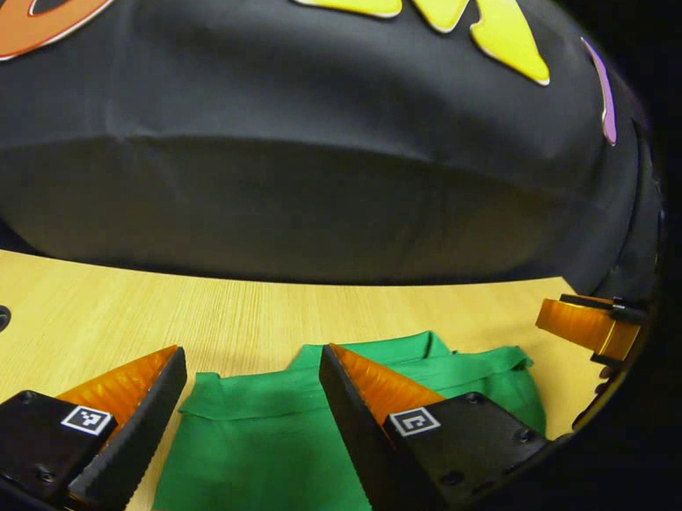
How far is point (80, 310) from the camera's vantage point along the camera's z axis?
0.15 meters

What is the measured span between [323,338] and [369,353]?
3.8 cm

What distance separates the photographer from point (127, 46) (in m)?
0.10

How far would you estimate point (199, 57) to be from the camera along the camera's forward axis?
0.13 meters

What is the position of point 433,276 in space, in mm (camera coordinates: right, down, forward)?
(107, 27, 307)

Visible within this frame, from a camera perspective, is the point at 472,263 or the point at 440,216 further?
the point at 472,263

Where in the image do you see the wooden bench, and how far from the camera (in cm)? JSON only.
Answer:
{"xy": [93, 333], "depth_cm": 14.1}

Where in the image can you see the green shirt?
(260, 455)

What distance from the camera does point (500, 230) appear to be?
0.929 feet

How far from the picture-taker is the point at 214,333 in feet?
0.60

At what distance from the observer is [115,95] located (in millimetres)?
127

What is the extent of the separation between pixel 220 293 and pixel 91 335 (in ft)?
0.38

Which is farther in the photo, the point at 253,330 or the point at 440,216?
the point at 440,216

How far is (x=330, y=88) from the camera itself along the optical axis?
0.17 m

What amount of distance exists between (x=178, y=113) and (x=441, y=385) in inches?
11.74

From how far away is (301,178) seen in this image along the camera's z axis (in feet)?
0.66

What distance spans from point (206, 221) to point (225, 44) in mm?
164

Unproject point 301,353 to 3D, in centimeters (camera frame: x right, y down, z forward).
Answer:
(-2.5, 8.0, 19.0)

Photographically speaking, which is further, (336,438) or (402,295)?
(402,295)
